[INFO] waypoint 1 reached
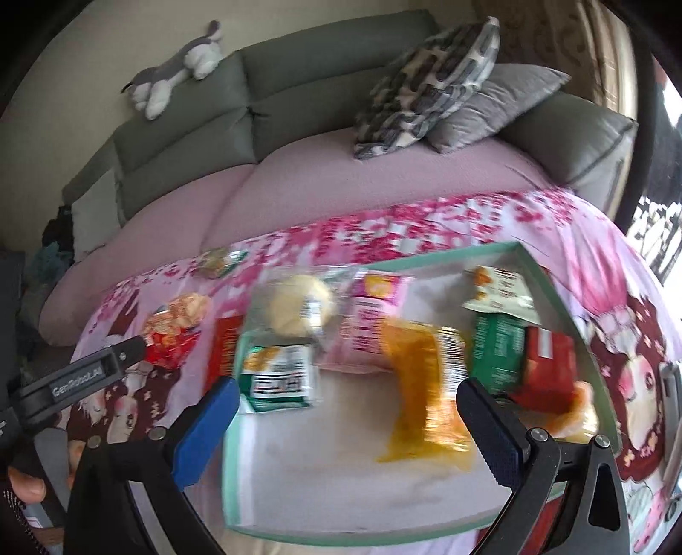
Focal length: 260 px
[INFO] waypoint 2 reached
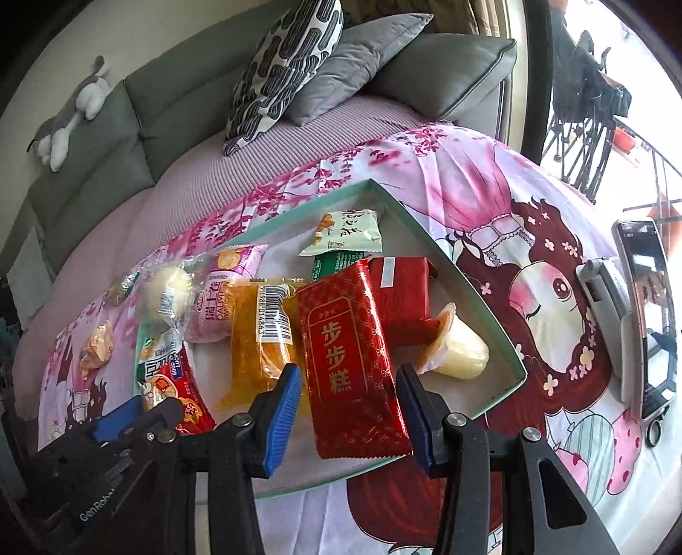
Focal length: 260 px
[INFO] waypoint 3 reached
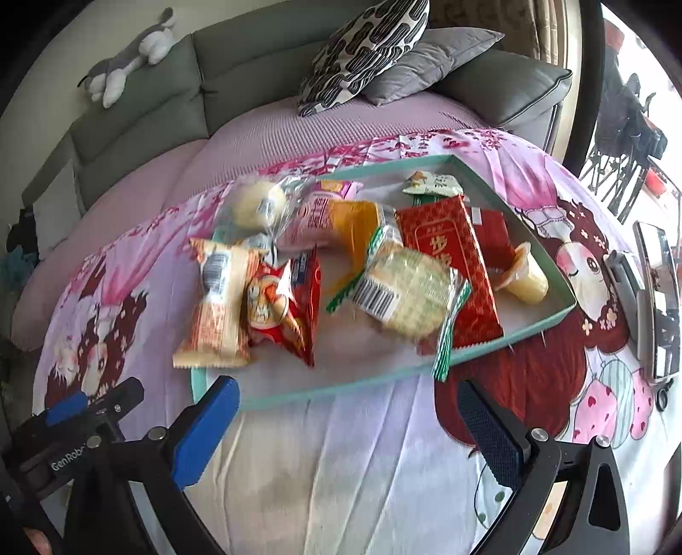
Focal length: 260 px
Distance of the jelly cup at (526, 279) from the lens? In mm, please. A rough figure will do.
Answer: The jelly cup at (526, 279) has a depth from the camera of 158 millimeters.
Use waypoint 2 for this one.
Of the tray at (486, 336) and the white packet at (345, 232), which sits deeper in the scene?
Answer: Of the tray at (486, 336) and the white packet at (345, 232), the one with the larger depth is the white packet.
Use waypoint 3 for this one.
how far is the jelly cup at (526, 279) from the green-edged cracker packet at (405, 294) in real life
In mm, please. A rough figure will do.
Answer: The 3D distance between the green-edged cracker packet at (405, 294) and the jelly cup at (526, 279) comes to 103 millimeters.
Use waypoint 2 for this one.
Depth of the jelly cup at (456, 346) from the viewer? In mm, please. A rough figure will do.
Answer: The range from the camera to the jelly cup at (456, 346) is 133 millimeters.
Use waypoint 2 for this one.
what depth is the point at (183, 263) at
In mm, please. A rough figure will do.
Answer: The point at (183, 263) has a depth from the camera of 215 millimeters.
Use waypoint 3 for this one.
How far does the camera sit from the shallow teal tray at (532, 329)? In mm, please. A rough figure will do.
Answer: Relative to the camera, the shallow teal tray at (532, 329) sits at a depth of 142 millimeters.
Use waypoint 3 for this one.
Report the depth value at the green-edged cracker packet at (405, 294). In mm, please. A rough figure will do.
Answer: Relative to the camera, the green-edged cracker packet at (405, 294) sits at a depth of 137 millimeters.
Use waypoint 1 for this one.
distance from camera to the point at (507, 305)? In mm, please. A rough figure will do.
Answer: From where the picture was taken, the point at (507, 305) is about 183 millimeters away.
